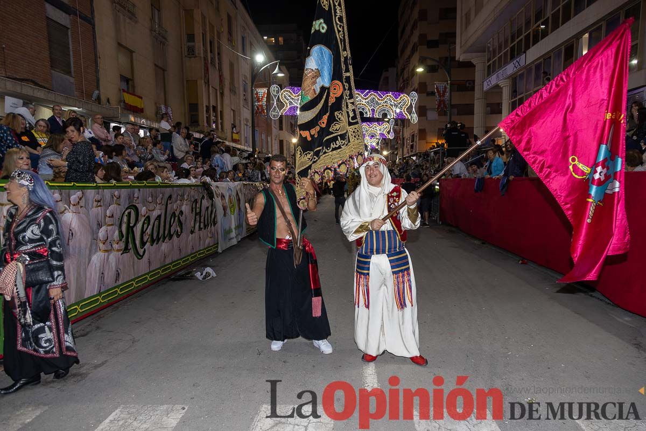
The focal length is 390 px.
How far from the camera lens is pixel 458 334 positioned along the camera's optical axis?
4.77 metres

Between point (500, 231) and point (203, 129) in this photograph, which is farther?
point (203, 129)

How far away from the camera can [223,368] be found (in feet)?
13.0

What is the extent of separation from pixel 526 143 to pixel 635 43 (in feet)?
44.7

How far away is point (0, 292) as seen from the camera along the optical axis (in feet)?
11.3

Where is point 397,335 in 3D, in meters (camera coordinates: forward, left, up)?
(4.08, -0.78, -1.27)

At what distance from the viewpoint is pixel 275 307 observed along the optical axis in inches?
172

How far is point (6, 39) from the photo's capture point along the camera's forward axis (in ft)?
36.7

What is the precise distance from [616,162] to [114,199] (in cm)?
649

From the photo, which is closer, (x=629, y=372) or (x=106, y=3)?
(x=629, y=372)

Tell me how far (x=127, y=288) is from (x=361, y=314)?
4268 mm

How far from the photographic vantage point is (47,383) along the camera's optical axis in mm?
3732

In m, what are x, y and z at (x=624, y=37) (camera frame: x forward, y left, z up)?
(3.43, -2.68, 1.57)

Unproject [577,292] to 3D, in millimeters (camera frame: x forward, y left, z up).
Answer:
(6312, -4155, -1262)

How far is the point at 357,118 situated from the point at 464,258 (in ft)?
21.5

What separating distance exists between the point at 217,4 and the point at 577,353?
1312 inches

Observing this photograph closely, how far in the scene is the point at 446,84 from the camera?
31.1 metres

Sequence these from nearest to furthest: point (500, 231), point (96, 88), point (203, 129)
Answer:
1. point (500, 231)
2. point (96, 88)
3. point (203, 129)

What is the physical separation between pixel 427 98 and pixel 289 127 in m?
21.9

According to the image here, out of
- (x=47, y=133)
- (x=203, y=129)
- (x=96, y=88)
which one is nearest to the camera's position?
(x=47, y=133)

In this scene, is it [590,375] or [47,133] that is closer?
[590,375]

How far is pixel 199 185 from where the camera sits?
9547mm

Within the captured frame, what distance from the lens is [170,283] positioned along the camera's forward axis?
737 cm
